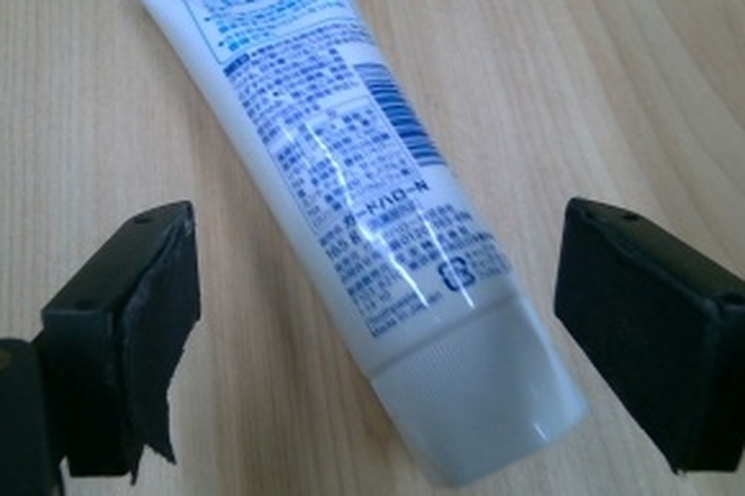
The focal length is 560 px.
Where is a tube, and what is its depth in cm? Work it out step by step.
Pixel: (353, 183)
Opposite edges: (289, 237), (435, 147)
Apparent size = √((435 - 289)² + (237 - 147)²) = 172 px
True size ≈ 3.9 cm
Depth = focal length · true size / apparent size = 560 · 3.9 / 172 = 12.7 cm
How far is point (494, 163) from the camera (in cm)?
16.0
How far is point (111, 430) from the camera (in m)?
0.065
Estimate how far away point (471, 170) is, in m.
0.159
